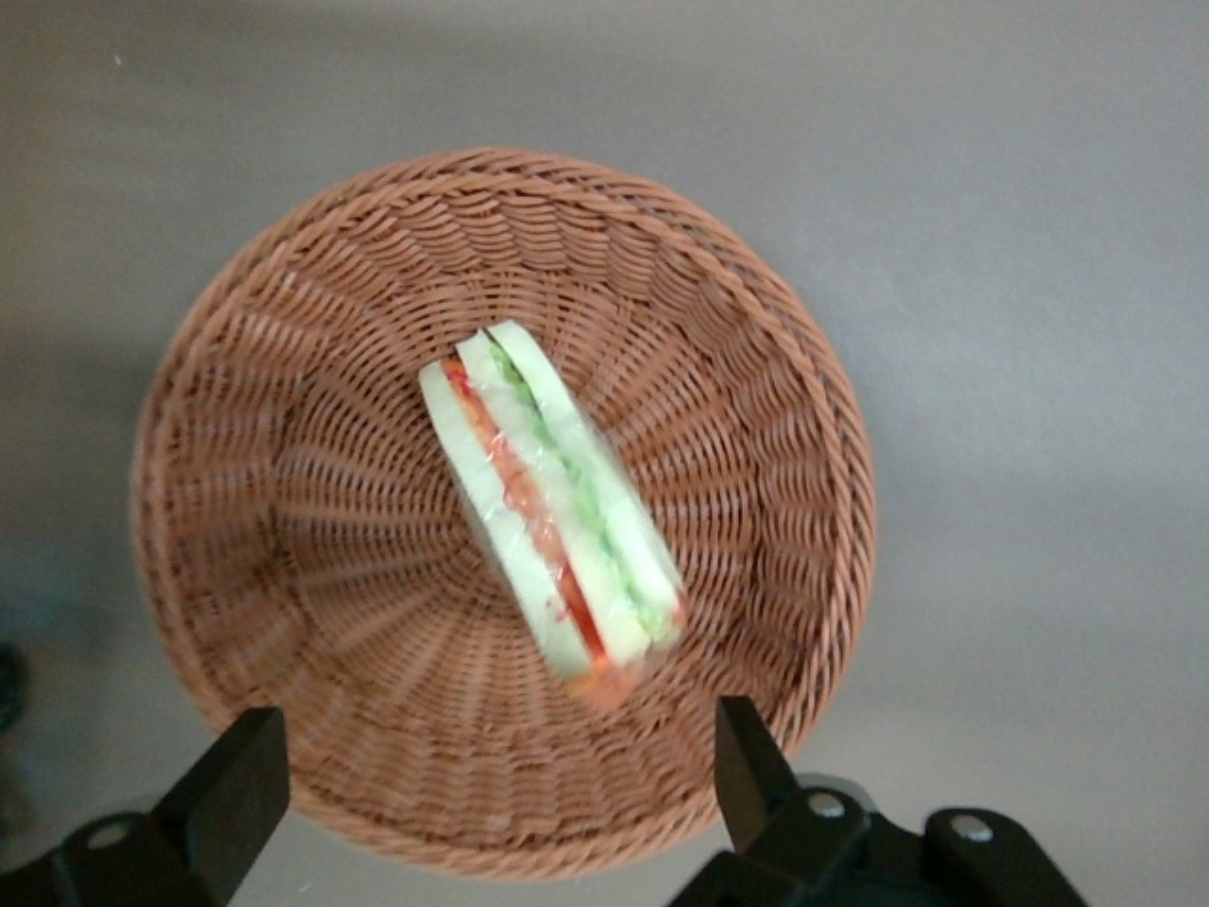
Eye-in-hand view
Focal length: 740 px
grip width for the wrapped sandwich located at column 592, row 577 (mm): 49
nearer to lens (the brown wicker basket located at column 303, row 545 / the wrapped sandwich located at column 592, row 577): wrapped sandwich
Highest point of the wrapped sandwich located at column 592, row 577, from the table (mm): 129
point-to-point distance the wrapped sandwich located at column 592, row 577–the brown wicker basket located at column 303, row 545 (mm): 174
